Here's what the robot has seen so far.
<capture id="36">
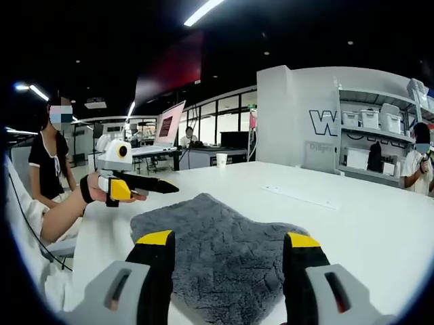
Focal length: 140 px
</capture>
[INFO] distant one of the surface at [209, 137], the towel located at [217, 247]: the surface at [209, 137]
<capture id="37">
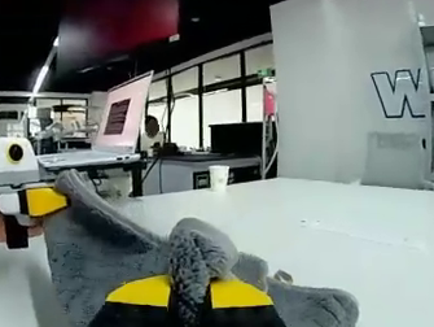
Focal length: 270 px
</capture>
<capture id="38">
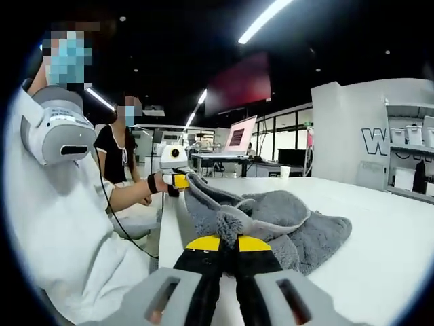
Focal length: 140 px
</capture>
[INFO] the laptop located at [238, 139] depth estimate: 90 cm
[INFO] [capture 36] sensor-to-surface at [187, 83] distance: 54 cm
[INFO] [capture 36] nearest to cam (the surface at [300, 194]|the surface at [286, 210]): the surface at [286, 210]
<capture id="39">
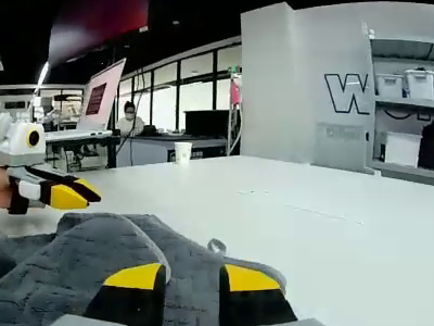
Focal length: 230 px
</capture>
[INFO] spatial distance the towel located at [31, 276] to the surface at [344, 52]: 293 cm
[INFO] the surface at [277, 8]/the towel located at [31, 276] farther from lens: the surface at [277, 8]
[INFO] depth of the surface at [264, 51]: 261 cm
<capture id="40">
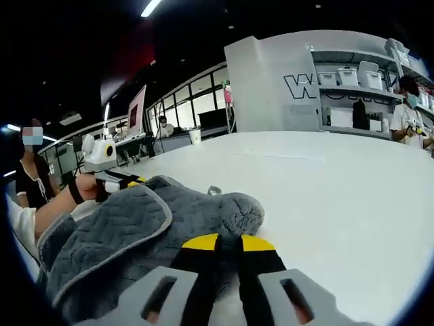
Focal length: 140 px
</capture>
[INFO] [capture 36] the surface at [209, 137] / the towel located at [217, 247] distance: 503 cm
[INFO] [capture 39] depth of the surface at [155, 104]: 521 cm
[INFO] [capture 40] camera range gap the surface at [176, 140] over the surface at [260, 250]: 228 cm
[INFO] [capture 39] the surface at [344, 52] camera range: 214 cm
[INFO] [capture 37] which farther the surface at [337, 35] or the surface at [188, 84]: the surface at [188, 84]
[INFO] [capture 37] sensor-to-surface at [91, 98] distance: 537 cm
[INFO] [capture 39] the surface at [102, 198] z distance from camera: 42 cm
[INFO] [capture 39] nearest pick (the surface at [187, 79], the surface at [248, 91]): the surface at [248, 91]
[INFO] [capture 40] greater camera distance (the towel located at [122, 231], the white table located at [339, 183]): the white table
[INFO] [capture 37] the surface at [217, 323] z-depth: 7 cm
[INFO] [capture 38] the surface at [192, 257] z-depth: 7 cm
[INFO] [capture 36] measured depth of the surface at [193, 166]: 260 cm
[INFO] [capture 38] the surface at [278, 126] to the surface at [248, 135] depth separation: 365 cm
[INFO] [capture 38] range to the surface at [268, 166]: 233 cm
